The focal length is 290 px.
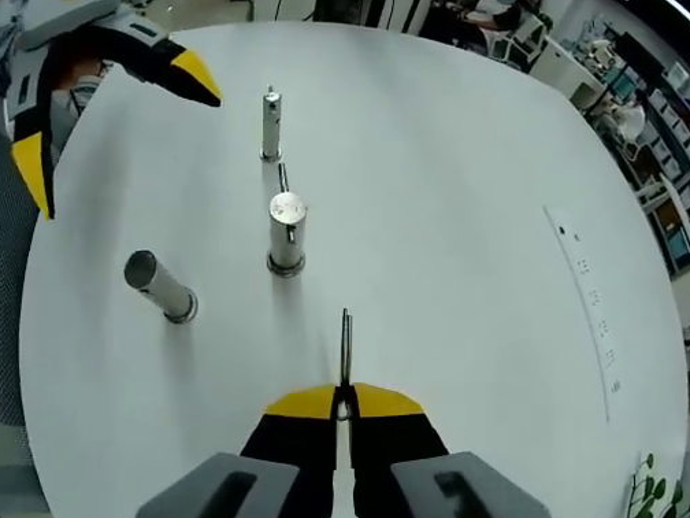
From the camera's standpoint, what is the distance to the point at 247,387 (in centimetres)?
15.8

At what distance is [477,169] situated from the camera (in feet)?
0.964

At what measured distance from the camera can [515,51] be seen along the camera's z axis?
6.942 ft

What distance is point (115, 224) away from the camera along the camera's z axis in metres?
0.178

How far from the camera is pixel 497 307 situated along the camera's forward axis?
8.76 inches

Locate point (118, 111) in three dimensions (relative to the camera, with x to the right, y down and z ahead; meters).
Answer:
(-0.261, -0.173, 0.227)

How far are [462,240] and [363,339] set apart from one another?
0.418 feet

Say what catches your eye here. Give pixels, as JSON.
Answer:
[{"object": "loose cotter pin", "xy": [347, 339]}]

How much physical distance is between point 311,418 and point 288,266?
120mm

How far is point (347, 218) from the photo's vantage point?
225 millimetres

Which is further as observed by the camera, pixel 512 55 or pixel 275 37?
pixel 512 55

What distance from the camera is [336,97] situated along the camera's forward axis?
29.3 centimetres

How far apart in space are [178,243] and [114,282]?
0.197 ft

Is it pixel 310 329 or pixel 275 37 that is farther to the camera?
pixel 275 37

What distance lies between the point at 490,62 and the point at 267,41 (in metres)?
0.525

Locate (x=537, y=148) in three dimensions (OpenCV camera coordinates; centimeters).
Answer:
(31.4, -17.6, 36.9)

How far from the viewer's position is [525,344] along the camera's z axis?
0.214 m

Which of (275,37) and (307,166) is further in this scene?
(275,37)
